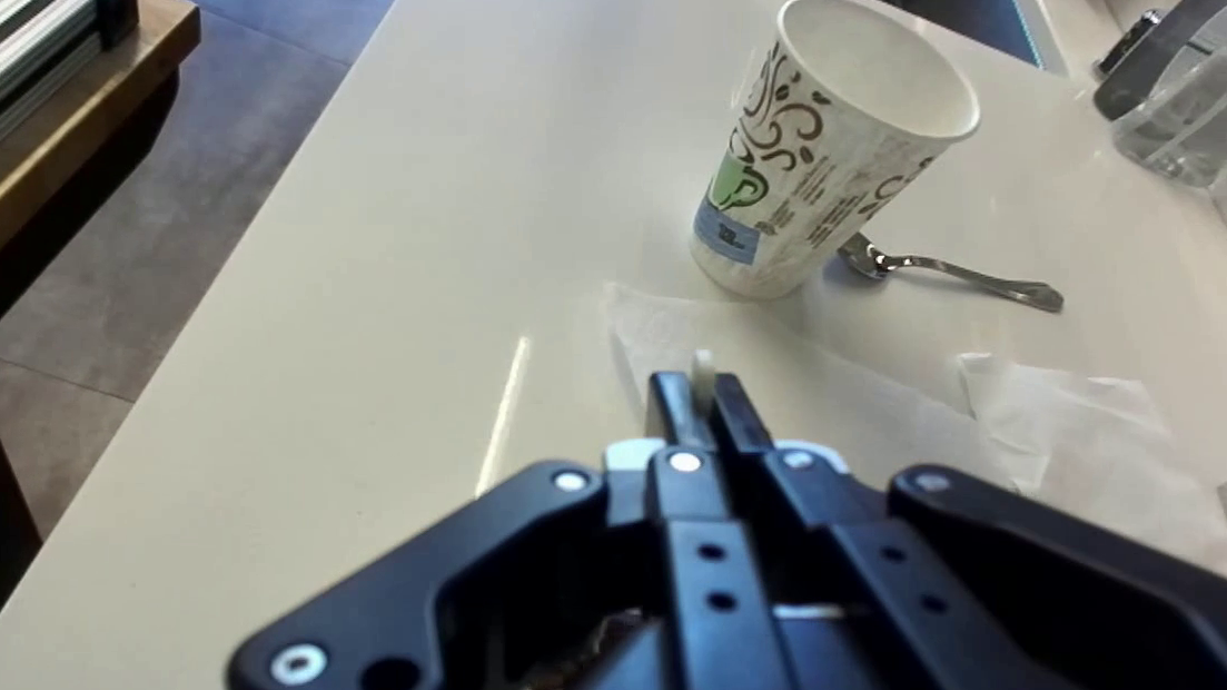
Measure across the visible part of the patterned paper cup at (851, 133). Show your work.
Actual size: about 12.3 cm
Edge pixels: (786, 293), (897, 22)
Apparent size = sqrt((897 - 786)^2 + (293 - 22)^2) = 293 px
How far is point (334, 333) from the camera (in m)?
0.306
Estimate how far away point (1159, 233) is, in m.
0.547
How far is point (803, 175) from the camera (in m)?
0.322
